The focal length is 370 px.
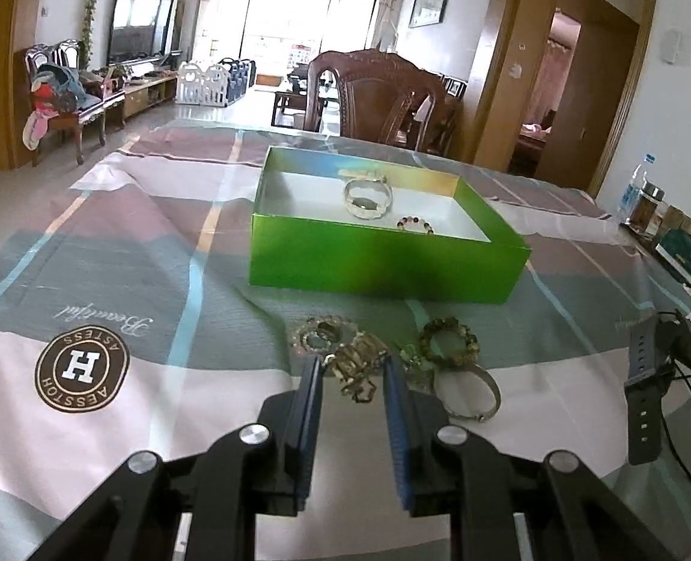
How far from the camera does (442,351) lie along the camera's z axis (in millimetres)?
310

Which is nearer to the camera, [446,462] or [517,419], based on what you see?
[446,462]

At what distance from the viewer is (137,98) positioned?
127.85 inches

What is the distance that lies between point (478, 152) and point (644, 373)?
2418 millimetres

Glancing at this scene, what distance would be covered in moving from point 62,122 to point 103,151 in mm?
520

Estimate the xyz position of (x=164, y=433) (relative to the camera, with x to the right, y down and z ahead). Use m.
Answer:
(-0.112, 0.096, 0.195)

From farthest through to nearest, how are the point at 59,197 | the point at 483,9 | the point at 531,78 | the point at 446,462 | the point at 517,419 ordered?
1. the point at 483,9
2. the point at 531,78
3. the point at 59,197
4. the point at 517,419
5. the point at 446,462

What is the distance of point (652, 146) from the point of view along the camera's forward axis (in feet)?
2.79

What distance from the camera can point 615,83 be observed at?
220.2cm

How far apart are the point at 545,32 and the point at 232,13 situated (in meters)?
4.86

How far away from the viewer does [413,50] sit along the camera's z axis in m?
3.95

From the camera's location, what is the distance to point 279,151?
0.45m

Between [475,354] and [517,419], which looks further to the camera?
[475,354]

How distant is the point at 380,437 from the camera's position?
9.03 inches

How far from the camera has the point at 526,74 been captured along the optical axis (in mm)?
1941

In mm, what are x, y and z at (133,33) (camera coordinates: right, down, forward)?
(-2612, -2992, 3200)

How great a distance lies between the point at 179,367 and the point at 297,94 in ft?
11.90

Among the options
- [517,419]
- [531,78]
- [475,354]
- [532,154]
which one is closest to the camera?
[517,419]

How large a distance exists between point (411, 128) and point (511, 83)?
1452 millimetres

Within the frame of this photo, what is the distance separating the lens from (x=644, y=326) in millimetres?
181

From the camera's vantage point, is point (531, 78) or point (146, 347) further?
point (531, 78)

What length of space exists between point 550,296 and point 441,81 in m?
0.91

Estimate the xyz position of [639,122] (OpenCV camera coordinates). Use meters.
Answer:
(1.062, -0.566, 0.927)
